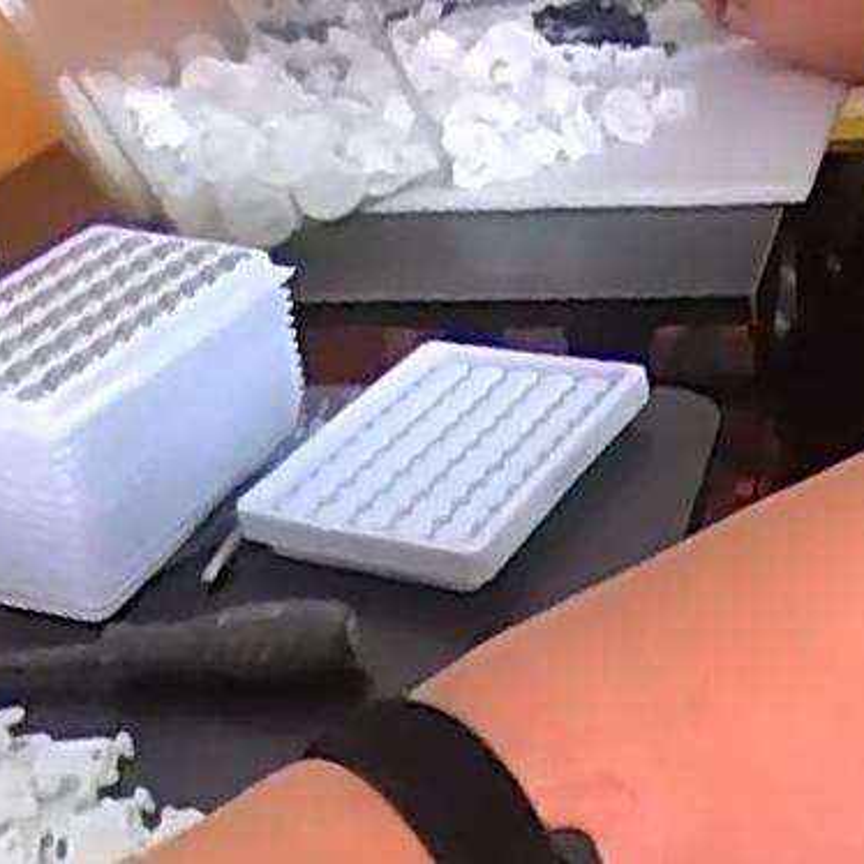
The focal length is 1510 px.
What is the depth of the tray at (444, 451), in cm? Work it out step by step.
Opposite edges: (241, 530), (644, 371)
Actual span ≈ 15.4 cm
Span in the image = √((644 - 241)² + (530 - 371)²) = 433 px
Depth = focal length · actual span / span in the image = 1510 · 15.4 / 433 = 53.7 cm
